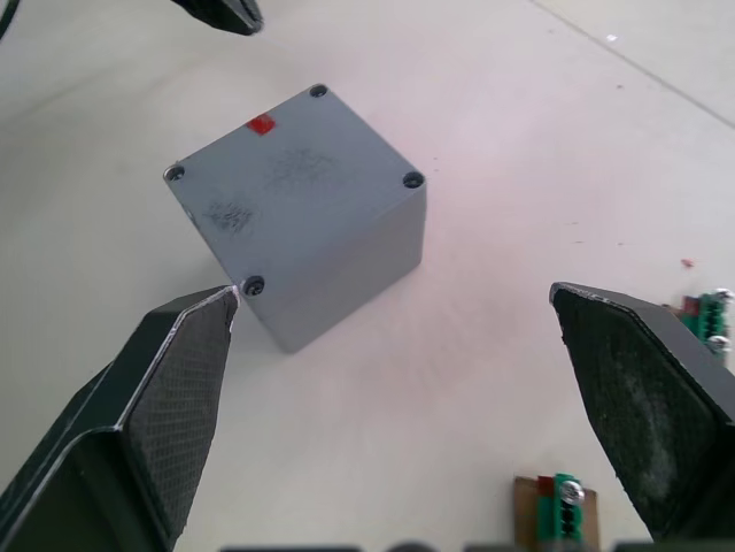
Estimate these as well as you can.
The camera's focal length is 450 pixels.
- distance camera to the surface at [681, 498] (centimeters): 6.3
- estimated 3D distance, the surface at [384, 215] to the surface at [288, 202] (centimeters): 3.4
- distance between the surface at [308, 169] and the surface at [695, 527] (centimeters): 14.5
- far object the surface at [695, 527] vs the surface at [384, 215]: surface at [384, 215]
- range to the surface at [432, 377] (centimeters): 19.0
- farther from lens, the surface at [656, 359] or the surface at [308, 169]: surface at [308, 169]
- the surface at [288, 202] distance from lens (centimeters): 16.0
